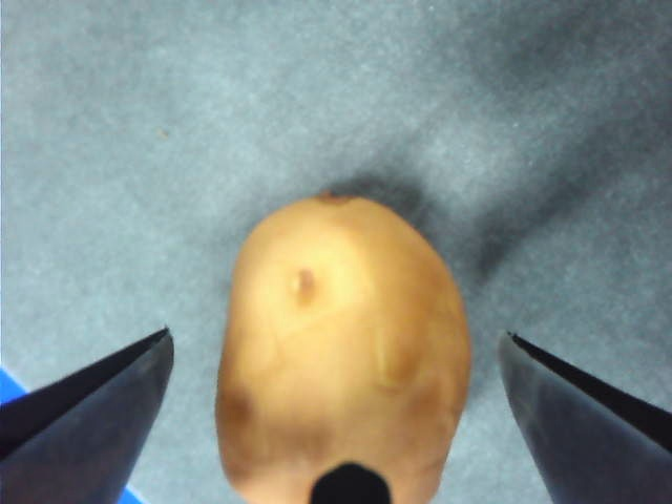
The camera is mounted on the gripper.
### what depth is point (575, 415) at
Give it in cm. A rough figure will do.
10

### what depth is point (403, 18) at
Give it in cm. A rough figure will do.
13

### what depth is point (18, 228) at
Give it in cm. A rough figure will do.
15

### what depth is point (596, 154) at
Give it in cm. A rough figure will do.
14

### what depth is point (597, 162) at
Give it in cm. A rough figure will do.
14

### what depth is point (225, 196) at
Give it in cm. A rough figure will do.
15

